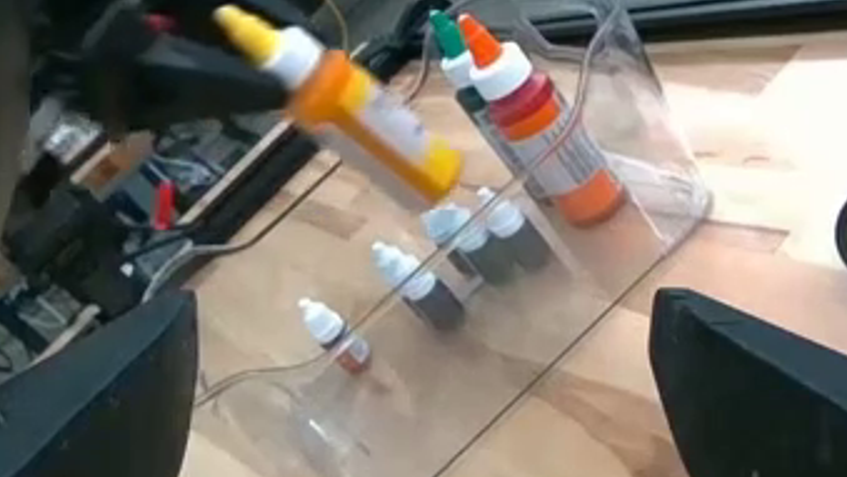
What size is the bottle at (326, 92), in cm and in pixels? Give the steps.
Actual size ≈ 12.2 cm
Edges: (221, 8), (449, 191)
Size in pixels = √((449 − 221)² + (191 − 8)²) = 292 px
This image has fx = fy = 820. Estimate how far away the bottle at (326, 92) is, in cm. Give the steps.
Depth = focal length × actual size / size in pixels = 820 × 12.2 / 292 = 34.3 cm
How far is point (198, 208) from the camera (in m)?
0.817
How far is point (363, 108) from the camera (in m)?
0.327
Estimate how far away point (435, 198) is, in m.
0.352
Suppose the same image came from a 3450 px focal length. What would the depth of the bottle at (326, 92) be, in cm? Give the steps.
Depth = focal length × actual size / size in pixels = 3450 × 12.2 / 292 = 144.1 cm
